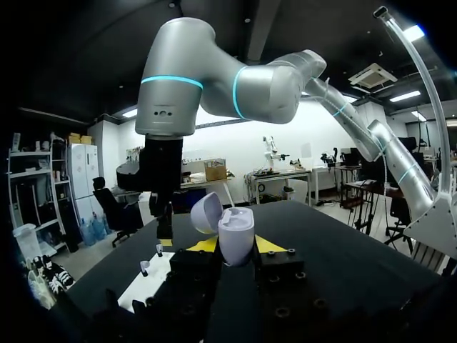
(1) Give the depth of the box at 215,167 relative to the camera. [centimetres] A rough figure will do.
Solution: around 246 centimeters
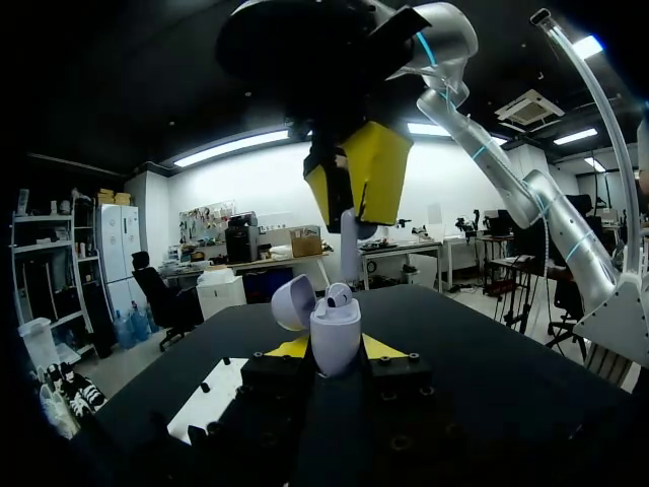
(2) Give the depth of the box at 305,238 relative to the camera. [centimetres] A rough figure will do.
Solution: around 246 centimeters
